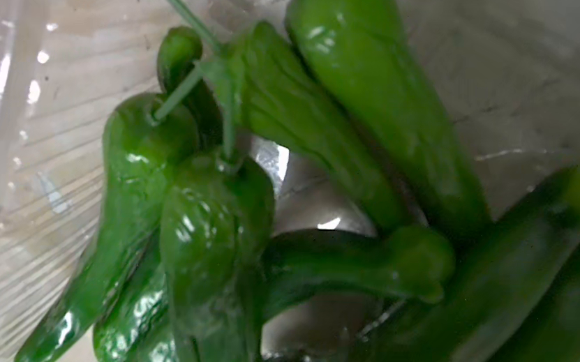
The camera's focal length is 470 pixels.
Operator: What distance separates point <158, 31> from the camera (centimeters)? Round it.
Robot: Approximately 12 centimeters
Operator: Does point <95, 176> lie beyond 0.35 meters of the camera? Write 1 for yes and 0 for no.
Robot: 0
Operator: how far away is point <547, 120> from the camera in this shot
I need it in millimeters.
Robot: Approximately 113 millimeters
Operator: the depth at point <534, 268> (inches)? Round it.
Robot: Approximately 4 inches
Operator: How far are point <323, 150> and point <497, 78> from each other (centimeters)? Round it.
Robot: Approximately 5 centimeters
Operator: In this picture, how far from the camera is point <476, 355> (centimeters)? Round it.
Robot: Approximately 10 centimeters
